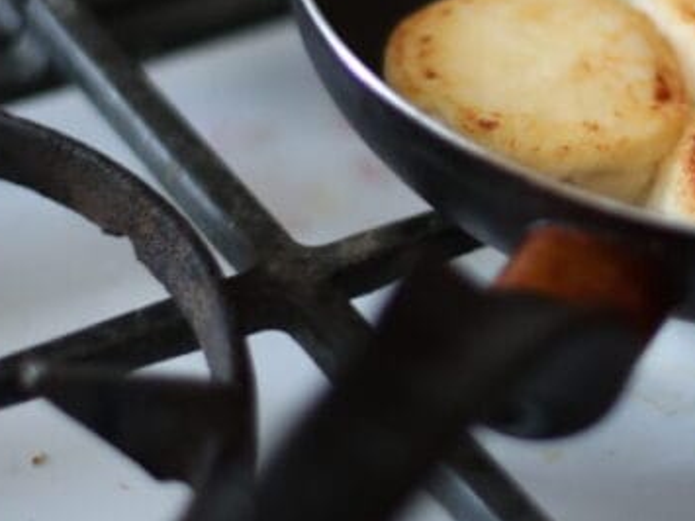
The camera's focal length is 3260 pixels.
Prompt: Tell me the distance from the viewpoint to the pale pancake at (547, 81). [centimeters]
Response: About 71.1 centimeters.

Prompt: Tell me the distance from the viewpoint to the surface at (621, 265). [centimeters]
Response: About 62.7 centimeters.

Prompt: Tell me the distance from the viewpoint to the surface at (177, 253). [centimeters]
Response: About 66.5 centimeters.

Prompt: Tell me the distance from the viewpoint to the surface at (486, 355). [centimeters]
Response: About 59.5 centimeters.

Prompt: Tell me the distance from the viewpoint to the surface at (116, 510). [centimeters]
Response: About 66.7 centimeters.

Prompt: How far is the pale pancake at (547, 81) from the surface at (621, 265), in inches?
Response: Approximately 3.6 inches.

